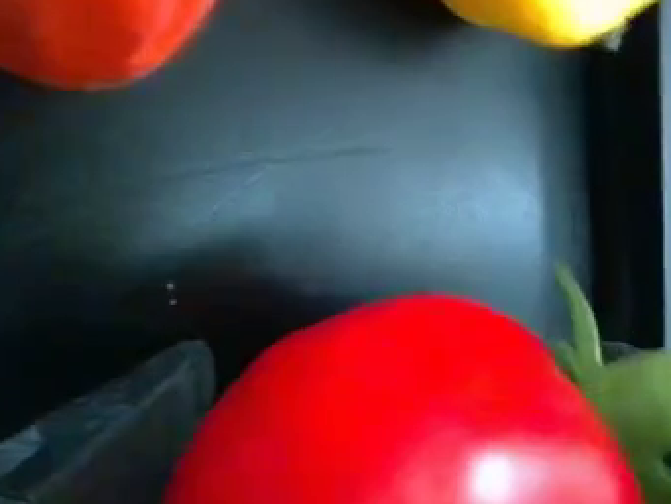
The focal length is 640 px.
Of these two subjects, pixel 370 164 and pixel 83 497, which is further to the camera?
pixel 370 164

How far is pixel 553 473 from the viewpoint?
67 mm

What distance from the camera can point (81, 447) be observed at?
68 millimetres

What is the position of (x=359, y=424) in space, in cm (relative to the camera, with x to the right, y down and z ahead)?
(0.3, 1.8, 6.8)

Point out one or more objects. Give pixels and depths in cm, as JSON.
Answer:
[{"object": "green stem", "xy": [646, 406], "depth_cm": 8.1}]

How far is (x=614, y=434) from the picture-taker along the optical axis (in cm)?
8.1

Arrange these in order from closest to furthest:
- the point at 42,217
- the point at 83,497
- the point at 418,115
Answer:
the point at 83,497
the point at 42,217
the point at 418,115

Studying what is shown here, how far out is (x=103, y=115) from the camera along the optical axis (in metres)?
0.098

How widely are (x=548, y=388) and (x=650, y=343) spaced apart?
0.079 m

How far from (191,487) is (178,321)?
0.038 metres

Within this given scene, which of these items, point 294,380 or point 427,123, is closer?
point 294,380

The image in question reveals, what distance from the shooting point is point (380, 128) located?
0.115 metres

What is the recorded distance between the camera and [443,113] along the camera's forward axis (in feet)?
0.391

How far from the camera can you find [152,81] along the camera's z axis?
0.100 meters

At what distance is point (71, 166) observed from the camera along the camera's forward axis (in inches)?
3.81

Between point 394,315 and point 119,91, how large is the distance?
0.055 meters

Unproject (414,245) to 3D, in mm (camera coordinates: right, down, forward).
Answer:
(15, -1, 120)

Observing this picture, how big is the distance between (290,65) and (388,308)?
48 mm
